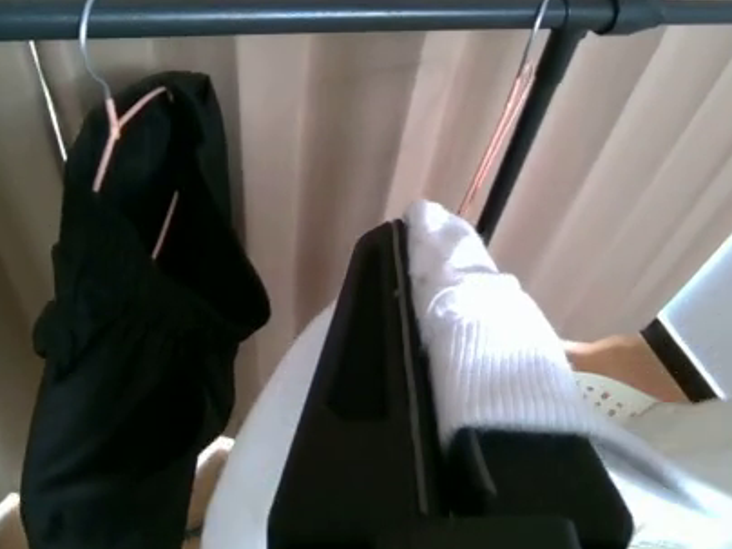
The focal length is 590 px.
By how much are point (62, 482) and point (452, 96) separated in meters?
0.69

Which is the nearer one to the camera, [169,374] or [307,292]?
[169,374]

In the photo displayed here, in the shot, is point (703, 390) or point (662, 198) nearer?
point (662, 198)

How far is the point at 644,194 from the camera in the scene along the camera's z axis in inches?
46.09

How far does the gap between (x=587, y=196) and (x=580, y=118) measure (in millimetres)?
211

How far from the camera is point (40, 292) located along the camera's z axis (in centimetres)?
82.5

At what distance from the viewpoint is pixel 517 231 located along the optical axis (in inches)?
44.69

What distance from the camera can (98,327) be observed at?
39.3 cm

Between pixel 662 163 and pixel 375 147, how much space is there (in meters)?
0.61

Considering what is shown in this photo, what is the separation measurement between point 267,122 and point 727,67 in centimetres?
75.0

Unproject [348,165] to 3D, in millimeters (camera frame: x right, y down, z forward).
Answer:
(-24, -158, 860)

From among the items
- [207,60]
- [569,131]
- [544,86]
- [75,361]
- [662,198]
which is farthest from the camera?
[662,198]

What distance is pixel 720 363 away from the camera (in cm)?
157.2

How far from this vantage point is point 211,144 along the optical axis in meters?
0.56

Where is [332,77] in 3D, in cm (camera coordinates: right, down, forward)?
(-4.2, -25.0, 74.7)

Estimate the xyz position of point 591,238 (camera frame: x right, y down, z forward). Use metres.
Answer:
(0.472, -0.077, 1.239)

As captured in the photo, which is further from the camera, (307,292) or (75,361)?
(307,292)

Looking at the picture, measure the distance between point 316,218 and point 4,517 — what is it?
963 mm

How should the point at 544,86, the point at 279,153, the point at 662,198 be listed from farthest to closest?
the point at 662,198
the point at 279,153
the point at 544,86

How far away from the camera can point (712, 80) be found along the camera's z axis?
961mm

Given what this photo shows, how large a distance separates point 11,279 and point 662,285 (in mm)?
1485

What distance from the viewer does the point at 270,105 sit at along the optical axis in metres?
0.73

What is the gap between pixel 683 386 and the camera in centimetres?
170.2
